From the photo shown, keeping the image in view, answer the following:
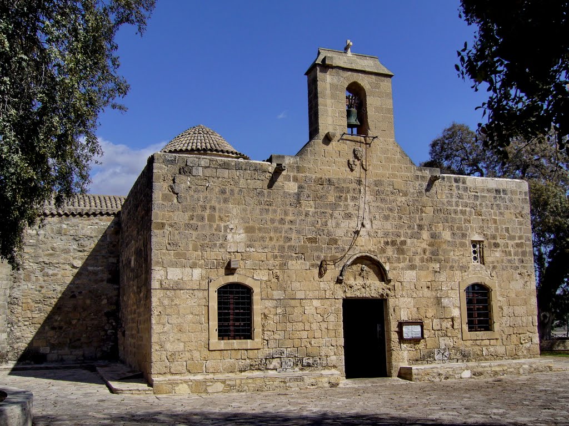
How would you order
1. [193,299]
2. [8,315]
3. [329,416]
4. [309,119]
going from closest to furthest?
1. [329,416]
2. [193,299]
3. [309,119]
4. [8,315]

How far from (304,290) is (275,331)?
3.67 feet

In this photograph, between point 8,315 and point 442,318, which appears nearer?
point 442,318

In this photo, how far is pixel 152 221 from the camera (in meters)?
11.5

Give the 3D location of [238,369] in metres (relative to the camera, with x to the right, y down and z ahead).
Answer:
(-0.94, 3.23, 11.62)

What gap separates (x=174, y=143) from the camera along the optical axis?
1775 cm

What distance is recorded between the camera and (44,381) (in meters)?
13.1

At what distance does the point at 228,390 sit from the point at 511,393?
551 cm

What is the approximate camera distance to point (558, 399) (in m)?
10.1

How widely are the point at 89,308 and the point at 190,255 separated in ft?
23.9

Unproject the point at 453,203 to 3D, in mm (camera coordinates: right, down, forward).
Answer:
(4233, -243, 14109)

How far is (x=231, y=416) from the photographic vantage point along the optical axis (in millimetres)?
8578

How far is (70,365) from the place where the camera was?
16344 millimetres

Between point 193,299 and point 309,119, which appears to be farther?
point 309,119

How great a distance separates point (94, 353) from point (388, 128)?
36.0ft

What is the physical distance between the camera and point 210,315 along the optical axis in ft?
38.1

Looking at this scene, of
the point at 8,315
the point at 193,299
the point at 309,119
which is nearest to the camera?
the point at 193,299

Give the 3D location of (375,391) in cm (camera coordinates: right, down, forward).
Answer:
(184, 360, 1134)

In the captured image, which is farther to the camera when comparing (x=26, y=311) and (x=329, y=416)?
(x=26, y=311)

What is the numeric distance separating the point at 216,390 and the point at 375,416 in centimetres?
384

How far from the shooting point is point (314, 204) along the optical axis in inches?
506

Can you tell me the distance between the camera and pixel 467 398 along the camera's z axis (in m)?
10.3

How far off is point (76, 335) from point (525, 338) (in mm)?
12762
